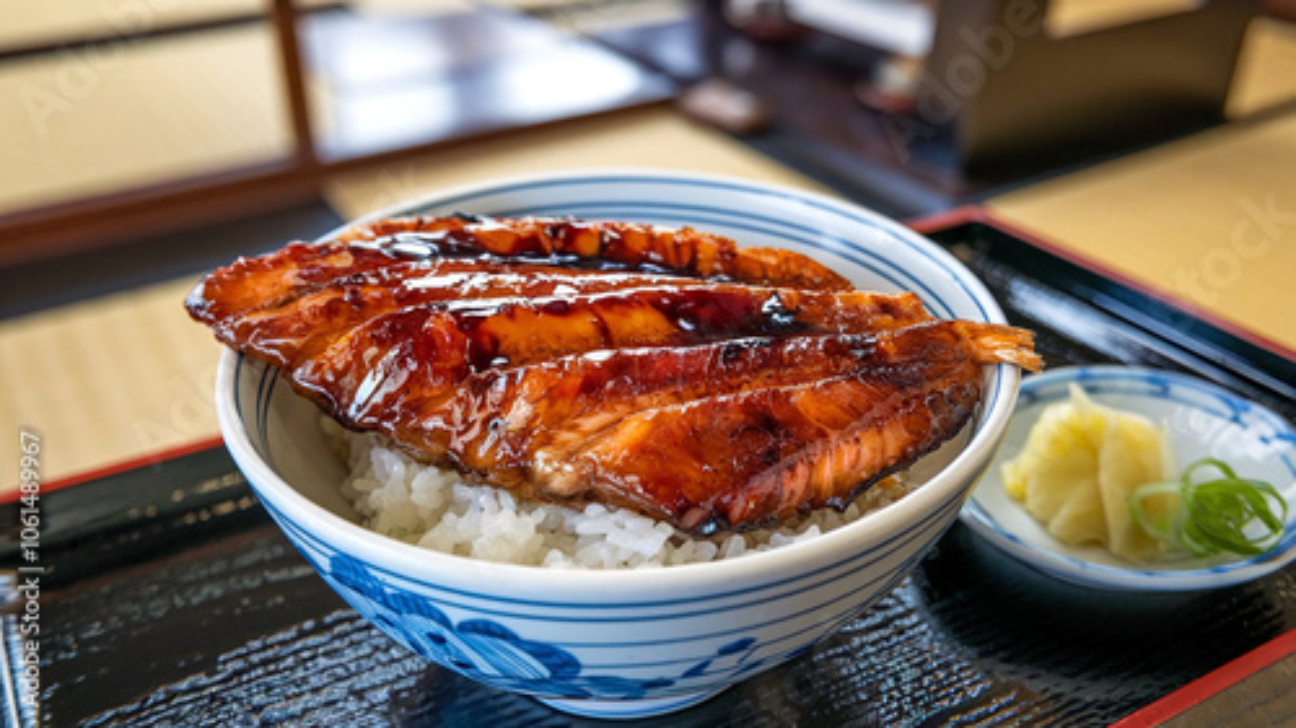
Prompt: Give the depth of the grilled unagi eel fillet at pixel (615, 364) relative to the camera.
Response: approximately 326 millimetres

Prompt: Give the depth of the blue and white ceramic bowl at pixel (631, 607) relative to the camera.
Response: approximately 284 millimetres

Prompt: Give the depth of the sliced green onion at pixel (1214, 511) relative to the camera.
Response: approximately 386 millimetres

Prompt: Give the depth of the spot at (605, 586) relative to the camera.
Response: approximately 281 millimetres

